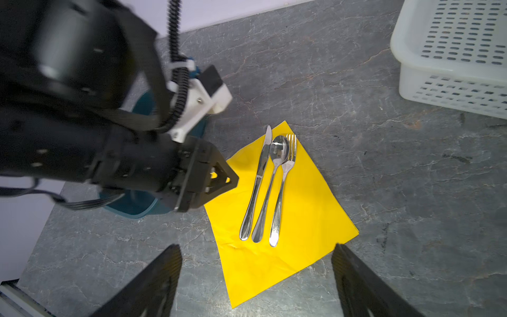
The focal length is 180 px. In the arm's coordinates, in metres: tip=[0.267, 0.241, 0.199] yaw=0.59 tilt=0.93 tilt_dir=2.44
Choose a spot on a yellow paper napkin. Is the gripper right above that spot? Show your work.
Yellow paper napkin: at (315, 226)
Going straight down, the gripper lands at: (299, 241)
Gap right in the picture: about 0.026 m
Gap up in the picture: about 0.019 m
Picture right, in the arm's axes = (cos(yaw), sin(yaw)) = (cos(0.59), sin(0.59)) = (0.831, 0.556)
Picture up, in the arm's axes = (-sin(yaw), cos(yaw)) = (-0.556, 0.831)
Move = gap right * picture right + gap up * picture up = 0.026 * (0.831, 0.556) + 0.019 * (-0.556, 0.831) = (0.011, 0.030) m
New position = tip + move = (0.267, 0.241) + (0.011, 0.030) = (0.278, 0.271) m
Distance to move = sqrt(0.011^2 + 0.030^2) = 0.032 m
Lined up (within 0.02 m)? 0.032 >= 0.02, so no
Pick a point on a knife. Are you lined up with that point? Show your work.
Knife: at (245, 229)
Going straight down, the gripper lands at: (299, 241)
Gap right in the picture: about -0.082 m
Gap up in the picture: about 0.016 m
Picture right, in the arm's axes = (cos(yaw), sin(yaw)) = (cos(0.59), sin(0.59)) = (0.831, 0.556)
Picture up, in the arm's axes = (-sin(yaw), cos(yaw)) = (-0.556, 0.831)
Move = gap right * picture right + gap up * picture up = -0.082 * (0.831, 0.556) + 0.016 * (-0.556, 0.831) = (-0.077, -0.032) m
New position = tip + move = (0.267, 0.241) + (-0.077, -0.032) = (0.190, 0.209) m
Distance to move = sqrt((-0.077)^2 + (-0.032)^2) = 0.083 m
Lined up (within 0.02 m)? 0.083 >= 0.02, so no
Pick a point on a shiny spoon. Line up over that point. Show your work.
Shiny spoon: at (278, 148)
Going straight down, the gripper lands at: (299, 241)
Gap right in the picture: about -0.018 m
Gap up in the picture: about 0.135 m
Picture right, in the arm's axes = (cos(yaw), sin(yaw)) = (cos(0.59), sin(0.59)) = (0.831, 0.556)
Picture up, in the arm's axes = (-sin(yaw), cos(yaw)) = (-0.556, 0.831)
Move = gap right * picture right + gap up * picture up = -0.018 * (0.831, 0.556) + 0.135 * (-0.556, 0.831) = (-0.090, 0.102) m
New position = tip + move = (0.267, 0.241) + (-0.090, 0.102) = (0.177, 0.343) m
Distance to move = sqrt((-0.090)^2 + 0.102^2) = 0.136 m
Lined up already (within 0.02 m)? 0.136 >= 0.02, so no
